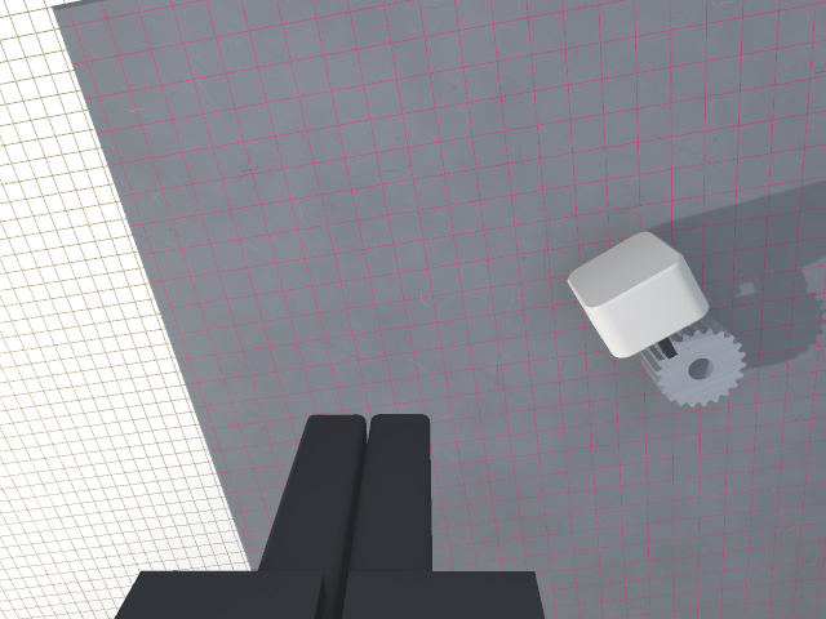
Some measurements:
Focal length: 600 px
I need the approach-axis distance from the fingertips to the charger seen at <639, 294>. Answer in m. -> I'd say 0.119 m.
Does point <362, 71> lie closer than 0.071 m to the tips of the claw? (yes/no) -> No
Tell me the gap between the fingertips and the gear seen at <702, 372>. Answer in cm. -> 20.7 cm.
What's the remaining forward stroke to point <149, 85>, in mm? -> Point <149, 85>: 164 mm.
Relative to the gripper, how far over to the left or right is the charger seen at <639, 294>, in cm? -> Approximately 8.9 cm to the right.
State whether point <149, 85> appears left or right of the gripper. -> Hmm, left.
